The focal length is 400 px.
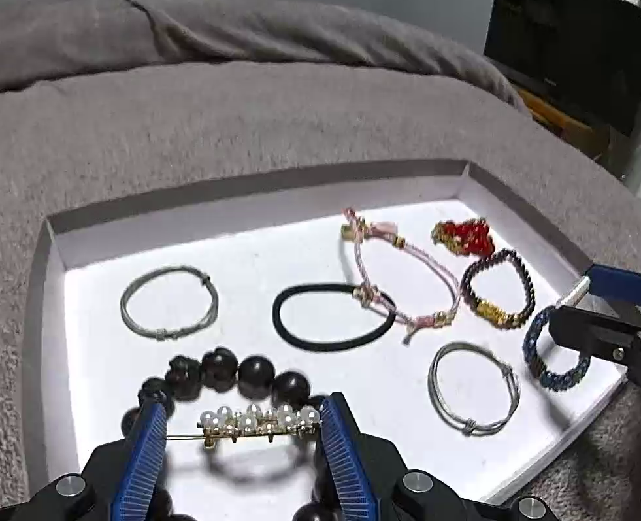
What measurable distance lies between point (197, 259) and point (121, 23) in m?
0.556

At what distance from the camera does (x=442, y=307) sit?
20.8 centimetres

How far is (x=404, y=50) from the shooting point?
0.694 meters

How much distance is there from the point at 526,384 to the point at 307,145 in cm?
26.1

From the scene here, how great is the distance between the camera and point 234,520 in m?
0.108

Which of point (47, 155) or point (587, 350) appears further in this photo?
point (47, 155)

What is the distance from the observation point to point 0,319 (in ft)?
0.505

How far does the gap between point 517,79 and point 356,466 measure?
1664mm

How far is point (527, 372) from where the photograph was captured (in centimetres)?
18.3

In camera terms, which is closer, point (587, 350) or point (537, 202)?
point (587, 350)

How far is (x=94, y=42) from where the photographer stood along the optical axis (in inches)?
19.74

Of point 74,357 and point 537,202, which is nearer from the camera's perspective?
point 74,357

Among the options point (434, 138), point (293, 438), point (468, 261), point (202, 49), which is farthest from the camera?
point (202, 49)

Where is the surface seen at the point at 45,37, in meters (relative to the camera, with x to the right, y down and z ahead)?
(-0.418, -0.386, 0.470)

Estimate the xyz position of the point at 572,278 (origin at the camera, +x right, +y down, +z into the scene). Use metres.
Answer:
(0.170, 0.006, 0.231)

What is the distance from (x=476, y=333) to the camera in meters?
0.198

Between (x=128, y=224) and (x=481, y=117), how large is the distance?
0.545m

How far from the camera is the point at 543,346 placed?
19.8cm

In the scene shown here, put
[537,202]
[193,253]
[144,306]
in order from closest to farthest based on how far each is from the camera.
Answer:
[144,306] → [193,253] → [537,202]

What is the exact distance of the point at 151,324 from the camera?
6.62 inches

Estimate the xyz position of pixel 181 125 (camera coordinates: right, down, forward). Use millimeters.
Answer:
(-126, -132, 354)

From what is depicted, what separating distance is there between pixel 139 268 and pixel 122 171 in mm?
123

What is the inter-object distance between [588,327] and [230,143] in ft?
0.963
